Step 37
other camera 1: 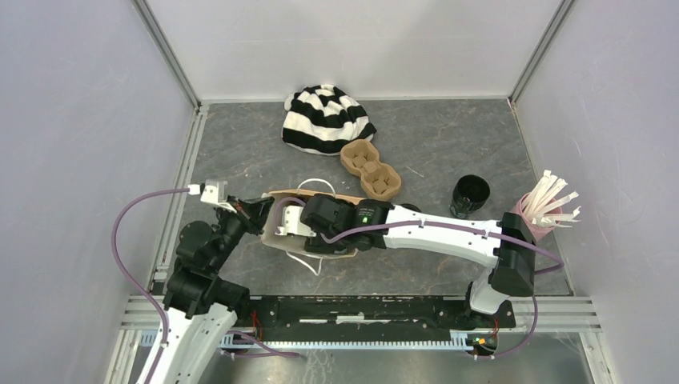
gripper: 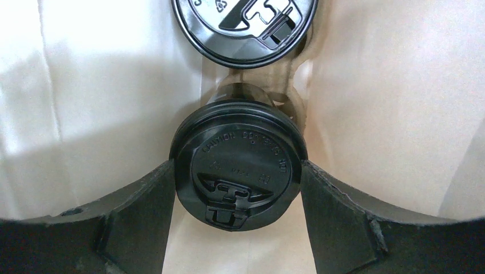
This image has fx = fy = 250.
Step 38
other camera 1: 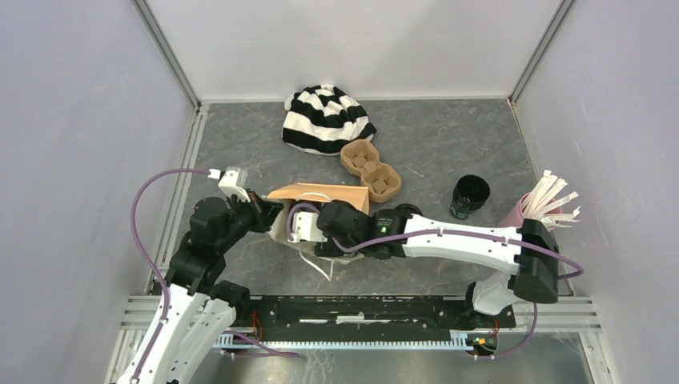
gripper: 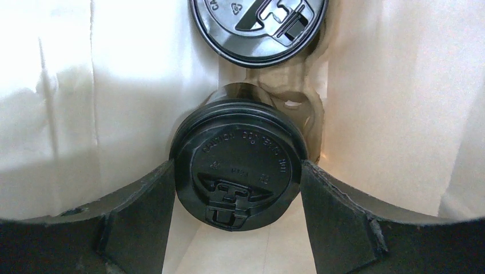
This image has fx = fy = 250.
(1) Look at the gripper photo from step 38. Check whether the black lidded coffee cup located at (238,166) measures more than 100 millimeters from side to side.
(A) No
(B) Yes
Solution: A
